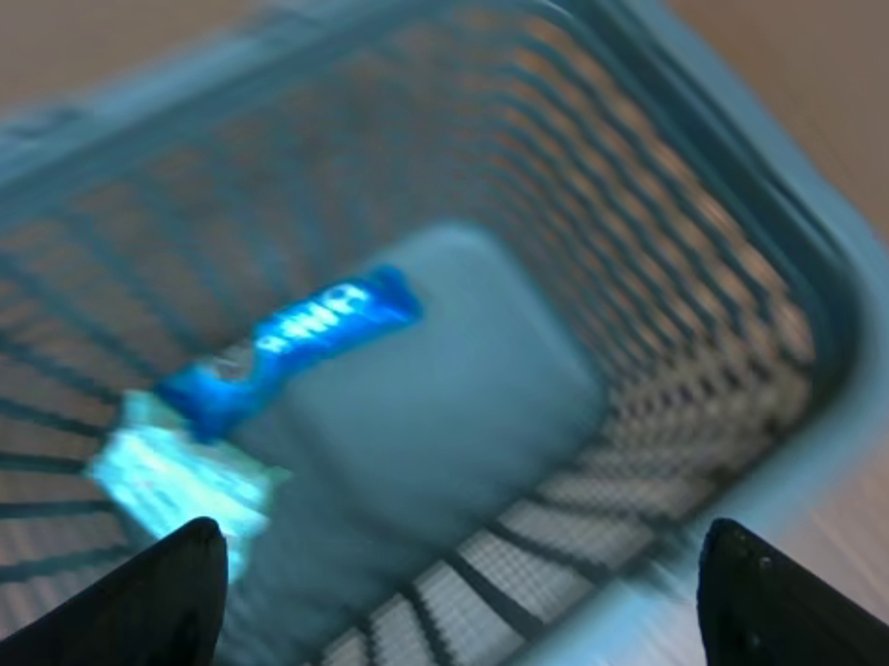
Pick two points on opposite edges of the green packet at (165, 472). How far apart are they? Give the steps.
Physical size ≈ 12.1 cm
Endpoints: (110, 441), (262, 528)
Size in the image = √((262 - 110)² + (528 - 441)²) = 175 px
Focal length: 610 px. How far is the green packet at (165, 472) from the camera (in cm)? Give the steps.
Depth = focal length × physical size / size in the image = 610 × 12.1 / 175 = 42.2 cm
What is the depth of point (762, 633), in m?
0.068
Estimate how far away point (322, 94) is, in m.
0.309
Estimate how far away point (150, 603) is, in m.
0.073
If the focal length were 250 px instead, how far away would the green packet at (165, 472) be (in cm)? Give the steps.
Depth = focal length × physical size / size in the image = 250 × 12.1 / 175 = 17.3 cm
